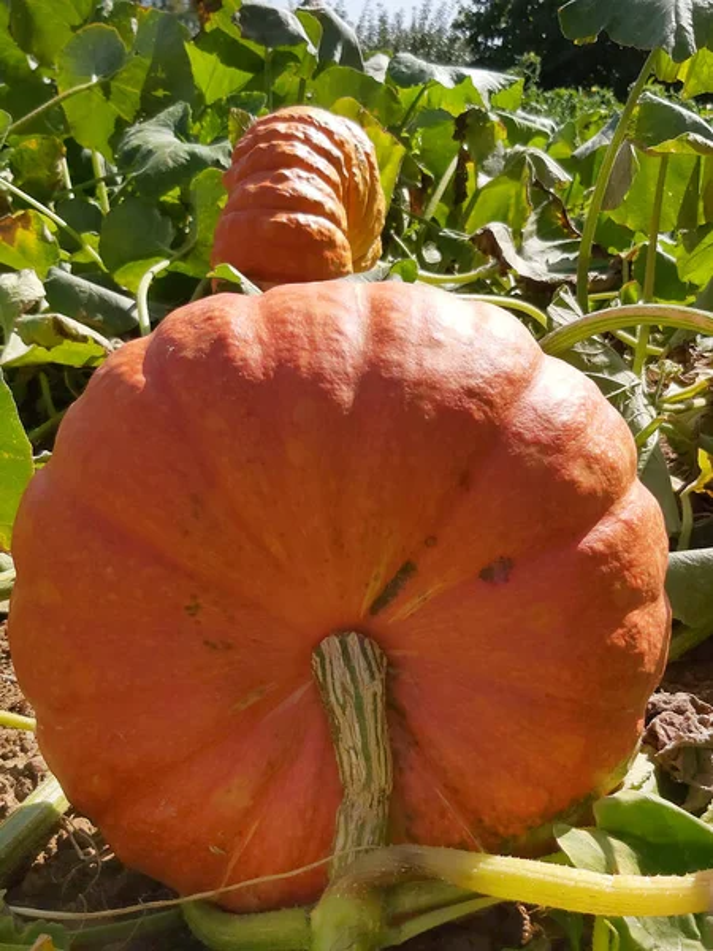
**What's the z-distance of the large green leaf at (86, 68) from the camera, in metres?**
~2.1m

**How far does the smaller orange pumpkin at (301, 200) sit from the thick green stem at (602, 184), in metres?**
~0.3m

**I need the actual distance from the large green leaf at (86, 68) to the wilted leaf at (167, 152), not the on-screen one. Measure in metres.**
~0.3m

